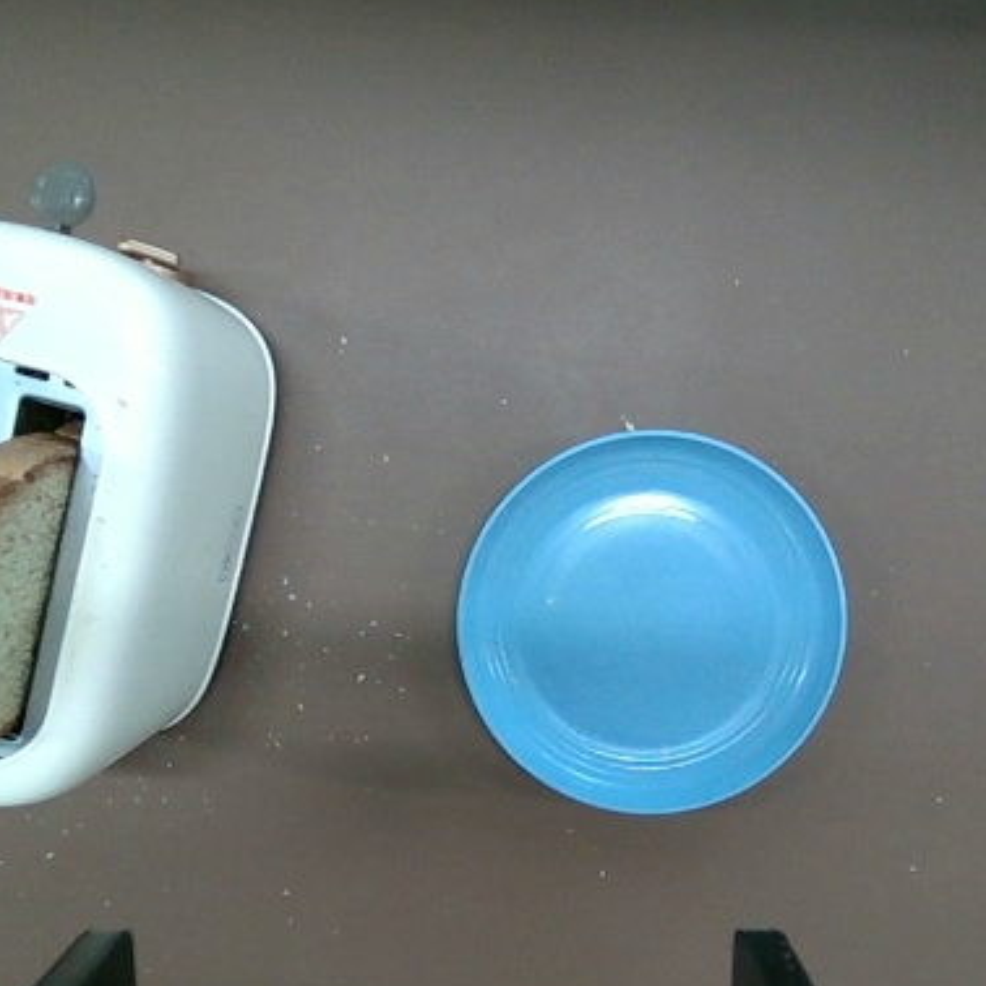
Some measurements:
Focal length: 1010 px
Q: How far is the white toaster near (14, 329) beyond where the jaws currently end, along the gripper axis? (Unit: inches) Write numbers in words.
A: eight inches
Q: How far is the blue plate near (653, 598) beyond where the jaws currently end, along the gripper axis? (Unit: inches) Write numbers in words.
A: fourteen inches
Q: Please say if the blue plate near (653, 598) is on the left or right of the tool.
A: right
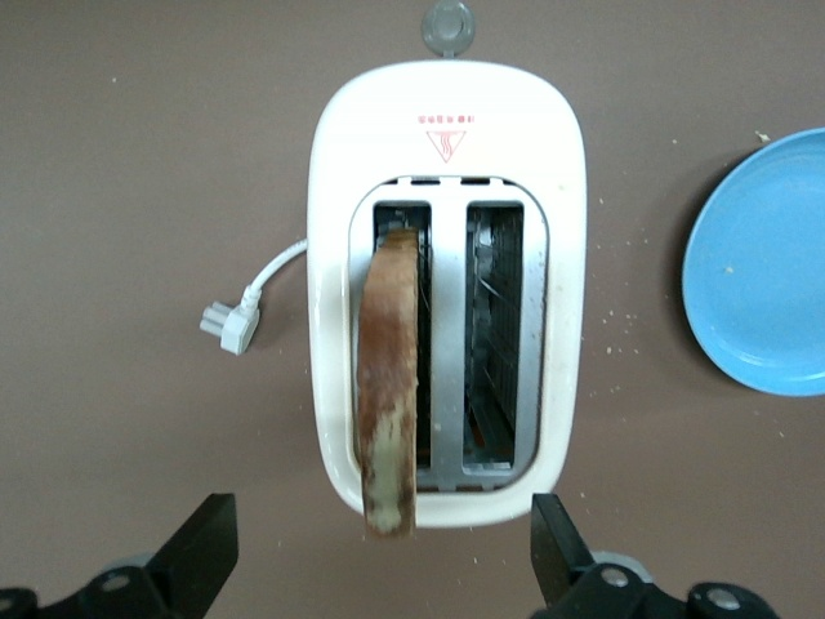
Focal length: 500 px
Q: How far is the blue plate near (754, 258) beyond where the jaws currently end, along the gripper axis? (Unit: inches) Write numbers in words.
A: nine inches
Q: Please say if the blue plate near (754, 258) is on the left or right of the tool.
A: right
